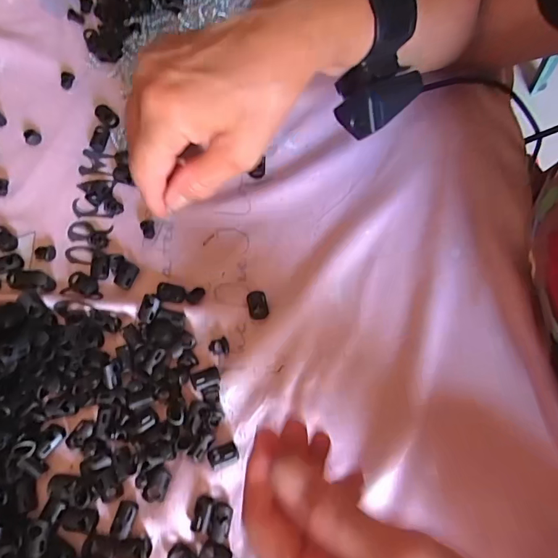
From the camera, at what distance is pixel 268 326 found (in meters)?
0.31

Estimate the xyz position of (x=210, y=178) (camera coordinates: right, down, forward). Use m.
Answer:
(-0.041, -0.060, 0.246)

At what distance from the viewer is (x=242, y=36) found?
21.7cm

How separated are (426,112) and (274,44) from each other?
0.604 feet

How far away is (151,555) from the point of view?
261 mm

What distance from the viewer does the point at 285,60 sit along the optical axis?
0.717 ft

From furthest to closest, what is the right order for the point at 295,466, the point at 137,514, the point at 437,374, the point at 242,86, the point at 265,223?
the point at 265,223, the point at 437,374, the point at 137,514, the point at 242,86, the point at 295,466

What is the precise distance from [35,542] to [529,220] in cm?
40.8

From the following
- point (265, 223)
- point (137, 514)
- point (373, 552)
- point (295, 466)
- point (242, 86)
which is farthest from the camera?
point (265, 223)

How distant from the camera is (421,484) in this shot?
0.28 meters

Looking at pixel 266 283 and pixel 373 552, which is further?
pixel 266 283

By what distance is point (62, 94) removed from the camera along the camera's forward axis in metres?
0.37

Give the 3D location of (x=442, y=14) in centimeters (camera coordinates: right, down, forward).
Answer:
(12.1, -19.6, 30.8)

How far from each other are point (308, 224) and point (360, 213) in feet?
0.14

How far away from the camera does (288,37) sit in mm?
219

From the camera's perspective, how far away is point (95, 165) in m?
0.35

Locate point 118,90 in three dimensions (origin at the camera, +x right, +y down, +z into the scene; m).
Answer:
(-0.141, -0.166, 0.365)

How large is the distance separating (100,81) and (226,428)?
31.4 cm

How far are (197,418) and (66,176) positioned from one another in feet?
0.74

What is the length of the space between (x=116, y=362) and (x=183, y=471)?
0.09 meters

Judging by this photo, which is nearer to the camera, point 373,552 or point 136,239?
point 373,552

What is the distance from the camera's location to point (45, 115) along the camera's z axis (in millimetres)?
363

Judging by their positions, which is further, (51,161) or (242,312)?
(51,161)
